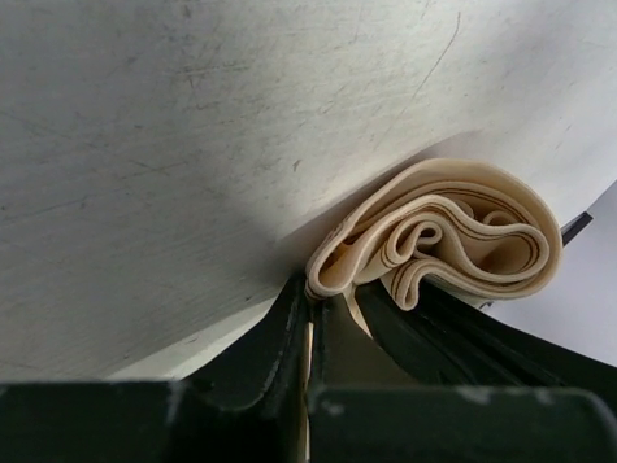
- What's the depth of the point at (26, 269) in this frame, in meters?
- 0.076 m
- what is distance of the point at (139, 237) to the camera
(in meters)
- 0.087 m
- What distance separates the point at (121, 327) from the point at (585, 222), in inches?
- 29.0 in
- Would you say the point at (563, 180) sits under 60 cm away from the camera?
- Yes
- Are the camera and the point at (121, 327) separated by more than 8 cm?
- Yes
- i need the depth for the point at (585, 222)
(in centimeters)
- 70.2 cm
